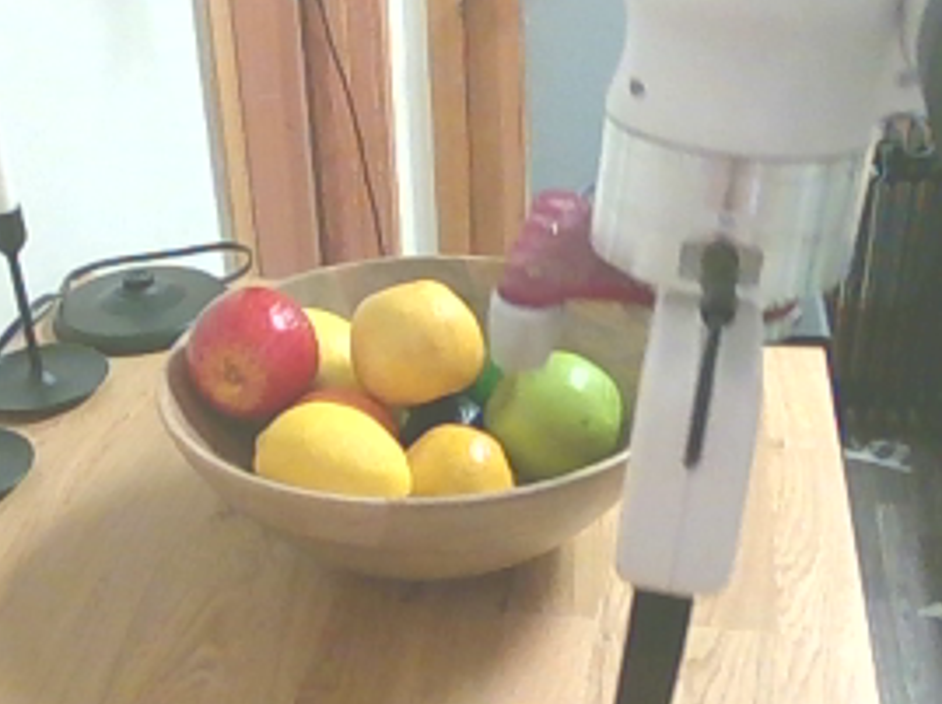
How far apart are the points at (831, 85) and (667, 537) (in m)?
0.144
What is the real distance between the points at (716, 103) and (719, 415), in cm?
9.5
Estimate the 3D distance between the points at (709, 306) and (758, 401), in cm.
3.2
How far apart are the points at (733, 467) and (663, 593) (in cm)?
8.3
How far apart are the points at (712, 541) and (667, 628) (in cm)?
7.9
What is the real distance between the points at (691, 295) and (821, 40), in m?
0.087
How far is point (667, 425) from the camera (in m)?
0.408
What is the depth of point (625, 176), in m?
0.446
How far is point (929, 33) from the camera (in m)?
0.371
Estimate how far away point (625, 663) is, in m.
0.501
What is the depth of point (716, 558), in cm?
41.8
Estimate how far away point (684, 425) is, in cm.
40.3
